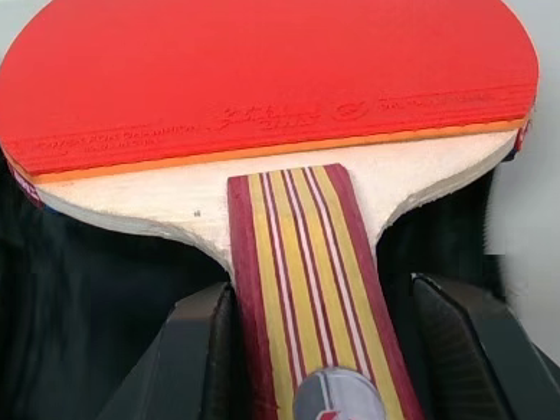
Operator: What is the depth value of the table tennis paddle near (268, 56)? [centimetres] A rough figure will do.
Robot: 15 centimetres.
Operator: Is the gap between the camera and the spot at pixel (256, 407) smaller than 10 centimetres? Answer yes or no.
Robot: Yes.
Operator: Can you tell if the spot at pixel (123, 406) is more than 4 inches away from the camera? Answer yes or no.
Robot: No.
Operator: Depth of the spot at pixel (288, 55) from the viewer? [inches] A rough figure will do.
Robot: 6 inches.
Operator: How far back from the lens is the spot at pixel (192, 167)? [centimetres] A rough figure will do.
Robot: 12 centimetres.
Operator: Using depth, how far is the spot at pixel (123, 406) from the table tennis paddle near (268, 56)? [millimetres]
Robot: 106 millimetres.
